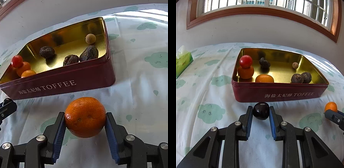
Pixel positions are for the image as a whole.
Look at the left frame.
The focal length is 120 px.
Would the tangerine at pixel (85, 117) make it through a 7cm-wide passage? Write 1 for yes and 0 for no. Answer: 1
The tin at pixel (66, 85) or the tangerine at pixel (85, 117), which one's closer? Answer: The tangerine.
